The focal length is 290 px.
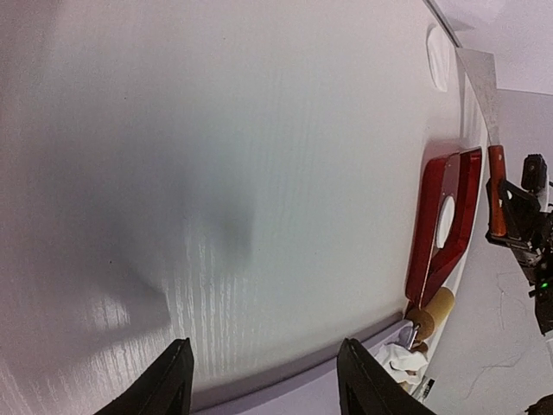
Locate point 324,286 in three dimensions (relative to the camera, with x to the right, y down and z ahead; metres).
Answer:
(0.032, 0.050, 0.166)

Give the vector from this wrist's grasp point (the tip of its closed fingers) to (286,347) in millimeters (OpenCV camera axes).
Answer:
(10, 31, 61)

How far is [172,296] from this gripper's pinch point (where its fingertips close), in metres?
0.041

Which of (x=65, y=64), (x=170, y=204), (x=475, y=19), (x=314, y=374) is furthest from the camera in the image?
(x=475, y=19)

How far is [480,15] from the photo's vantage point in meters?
0.260

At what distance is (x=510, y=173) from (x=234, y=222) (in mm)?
659

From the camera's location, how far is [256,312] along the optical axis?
0.437 ft

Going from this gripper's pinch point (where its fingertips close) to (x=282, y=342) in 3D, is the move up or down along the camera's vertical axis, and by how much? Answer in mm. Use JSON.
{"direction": "down", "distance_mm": 27}

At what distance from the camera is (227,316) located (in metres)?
0.121

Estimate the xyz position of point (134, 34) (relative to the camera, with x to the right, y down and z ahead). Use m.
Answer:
(-0.042, -0.052, 0.074)

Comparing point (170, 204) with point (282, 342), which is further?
point (282, 342)

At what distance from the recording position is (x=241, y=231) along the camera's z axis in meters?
0.118

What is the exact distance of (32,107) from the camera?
0.060 metres

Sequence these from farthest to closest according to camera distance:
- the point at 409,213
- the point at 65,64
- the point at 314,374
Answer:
the point at 409,213 > the point at 314,374 > the point at 65,64

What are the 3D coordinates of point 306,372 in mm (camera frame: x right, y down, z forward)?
(25, 114, 175)

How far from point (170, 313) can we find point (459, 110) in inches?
15.16

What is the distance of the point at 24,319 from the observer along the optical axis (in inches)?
2.58

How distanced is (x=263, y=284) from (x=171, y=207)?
0.060 metres

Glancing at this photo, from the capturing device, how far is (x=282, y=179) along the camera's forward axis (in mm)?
127

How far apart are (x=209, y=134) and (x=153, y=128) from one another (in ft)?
0.068

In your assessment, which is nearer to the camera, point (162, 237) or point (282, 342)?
point (162, 237)

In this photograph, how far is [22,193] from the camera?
2.46 inches

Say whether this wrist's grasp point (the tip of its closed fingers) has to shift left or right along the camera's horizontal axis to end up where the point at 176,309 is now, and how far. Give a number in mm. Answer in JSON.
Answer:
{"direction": "left", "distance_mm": 36}

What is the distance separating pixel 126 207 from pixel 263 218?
0.191ft

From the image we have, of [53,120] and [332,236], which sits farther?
[332,236]

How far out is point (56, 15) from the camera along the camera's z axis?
0.057 meters

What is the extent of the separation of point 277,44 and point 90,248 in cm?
10.4
